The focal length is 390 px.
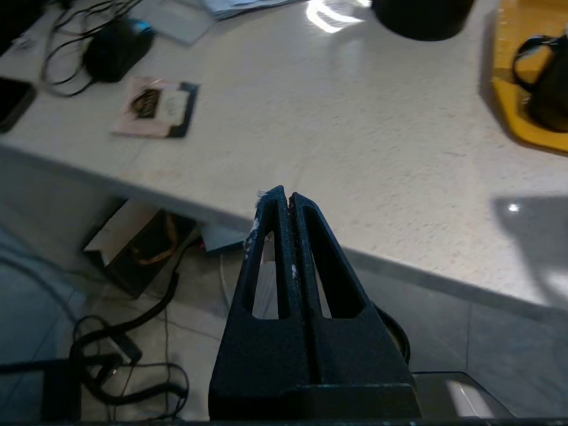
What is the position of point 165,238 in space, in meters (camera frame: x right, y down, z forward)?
(-0.356, 0.078, 1.130)

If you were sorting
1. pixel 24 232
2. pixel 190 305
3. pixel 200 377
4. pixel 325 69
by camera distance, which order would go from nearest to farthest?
1. pixel 325 69
2. pixel 24 232
3. pixel 200 377
4. pixel 190 305

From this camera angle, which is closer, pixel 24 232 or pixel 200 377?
pixel 24 232

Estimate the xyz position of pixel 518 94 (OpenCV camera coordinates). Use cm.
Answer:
(28.1, -14.3, 48.6)

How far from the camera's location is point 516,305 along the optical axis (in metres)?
0.379

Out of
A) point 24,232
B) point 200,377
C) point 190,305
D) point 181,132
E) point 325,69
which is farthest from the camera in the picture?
point 190,305

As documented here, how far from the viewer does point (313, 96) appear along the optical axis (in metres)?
0.482

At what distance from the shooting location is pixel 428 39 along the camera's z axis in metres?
0.545

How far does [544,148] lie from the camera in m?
0.461

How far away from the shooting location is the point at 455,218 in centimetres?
40.5

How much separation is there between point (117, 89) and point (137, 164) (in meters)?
0.126

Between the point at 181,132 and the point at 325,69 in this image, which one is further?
the point at 325,69

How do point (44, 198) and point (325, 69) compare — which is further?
point (44, 198)

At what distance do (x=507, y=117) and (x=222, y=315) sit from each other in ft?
3.103

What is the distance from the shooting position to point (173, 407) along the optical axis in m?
1.027

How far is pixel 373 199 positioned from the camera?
41.1 cm

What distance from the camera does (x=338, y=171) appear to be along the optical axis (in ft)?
1.397

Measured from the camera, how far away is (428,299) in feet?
3.952

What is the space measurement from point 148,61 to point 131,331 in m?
0.887

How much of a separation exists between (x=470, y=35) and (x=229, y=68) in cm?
34.2

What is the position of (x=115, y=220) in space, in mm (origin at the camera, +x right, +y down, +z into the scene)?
(-440, 21, 970)

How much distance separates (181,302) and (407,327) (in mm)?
688

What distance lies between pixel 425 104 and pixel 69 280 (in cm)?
101.2
